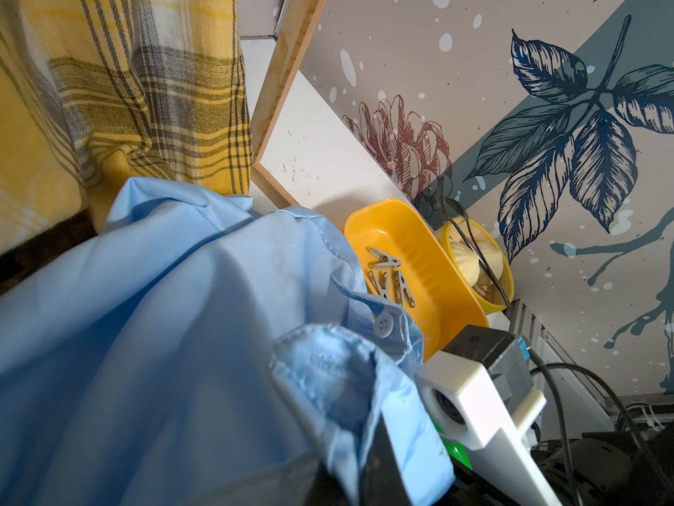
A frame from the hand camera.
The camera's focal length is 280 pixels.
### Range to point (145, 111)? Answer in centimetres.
23.2

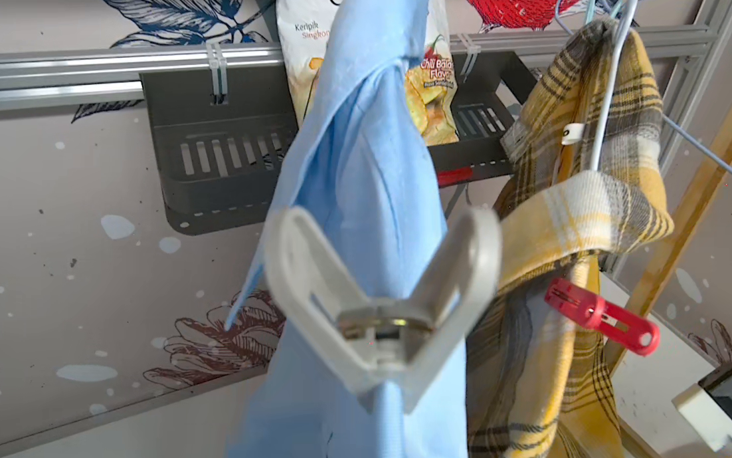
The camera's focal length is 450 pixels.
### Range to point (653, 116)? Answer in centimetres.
27.3

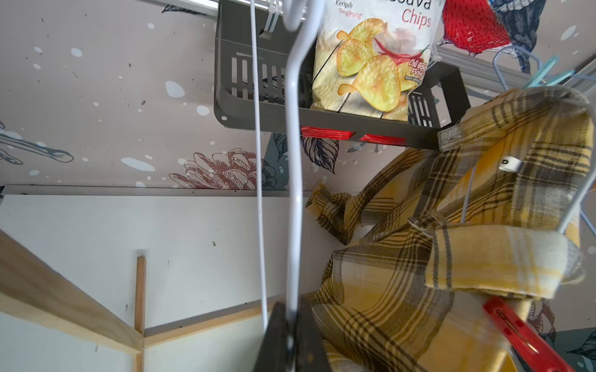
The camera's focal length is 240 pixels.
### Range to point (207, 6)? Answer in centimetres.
27.2

